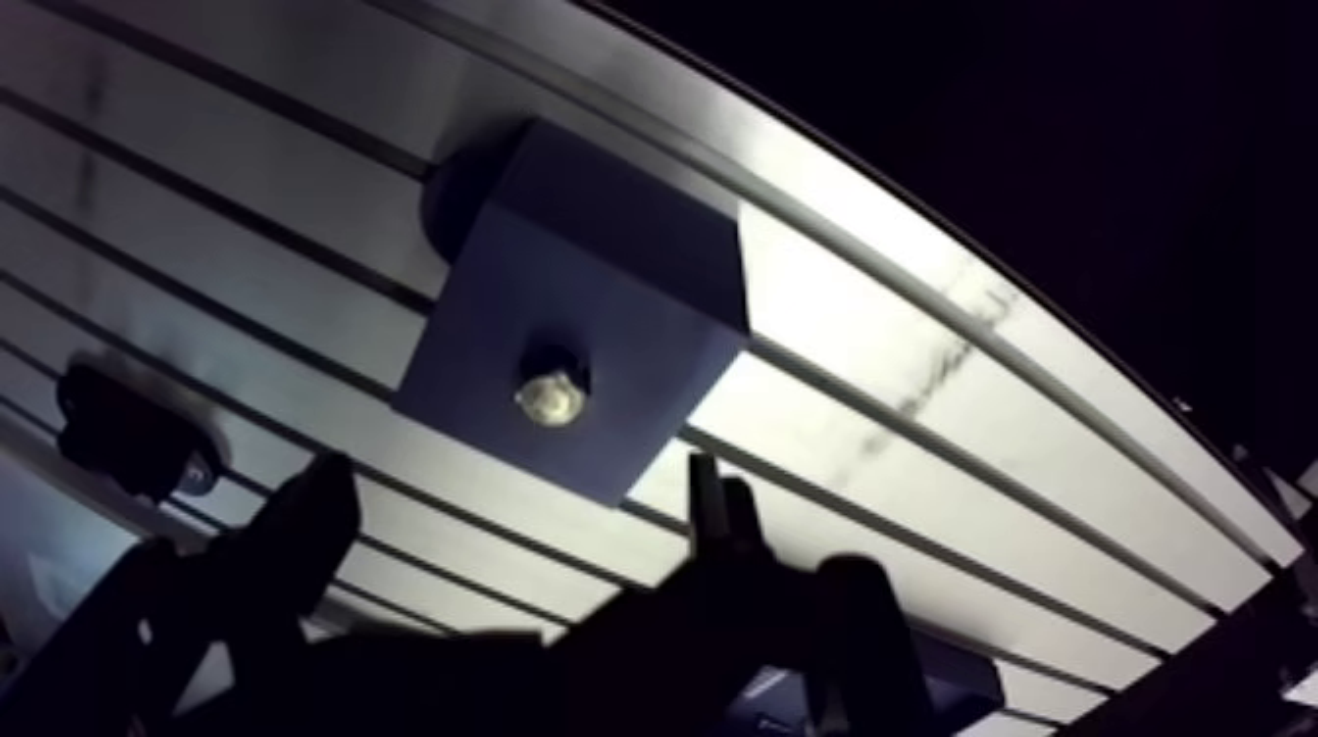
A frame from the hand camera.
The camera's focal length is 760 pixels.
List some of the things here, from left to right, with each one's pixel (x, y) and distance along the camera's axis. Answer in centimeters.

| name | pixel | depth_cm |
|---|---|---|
| black plastic part | [148, 449] | 30.5 |
| dark blue box | [550, 238] | 17.4 |
| silver metal knob | [552, 400] | 19.2 |

